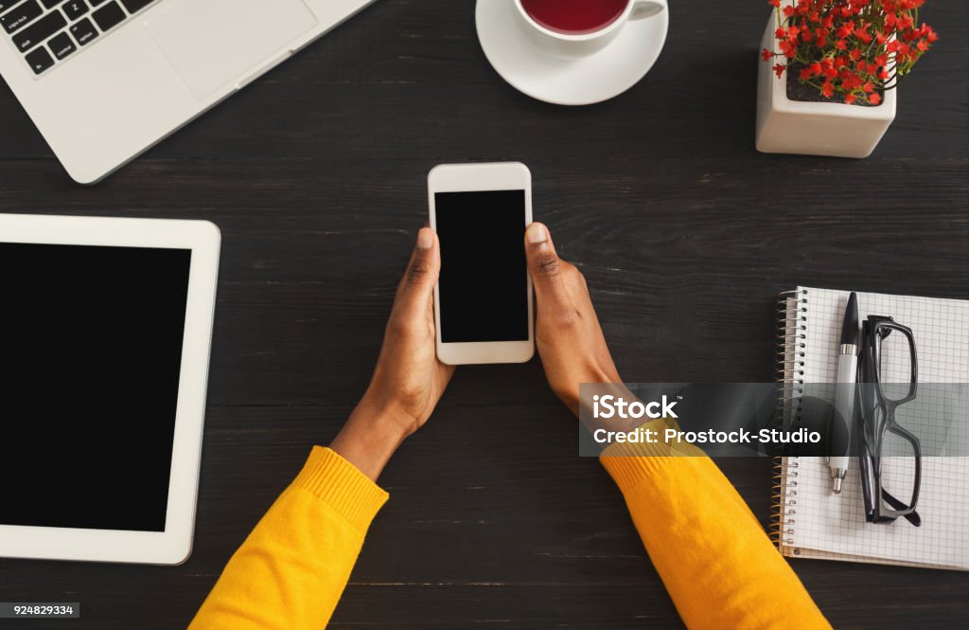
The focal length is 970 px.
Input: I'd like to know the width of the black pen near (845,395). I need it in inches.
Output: 0.5
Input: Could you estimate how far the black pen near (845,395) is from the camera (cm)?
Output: 65.7
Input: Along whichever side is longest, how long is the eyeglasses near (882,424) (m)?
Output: 0.139
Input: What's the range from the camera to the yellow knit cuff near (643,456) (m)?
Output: 0.659
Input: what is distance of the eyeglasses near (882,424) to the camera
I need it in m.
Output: 0.657
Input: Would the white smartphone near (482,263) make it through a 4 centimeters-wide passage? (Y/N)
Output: N
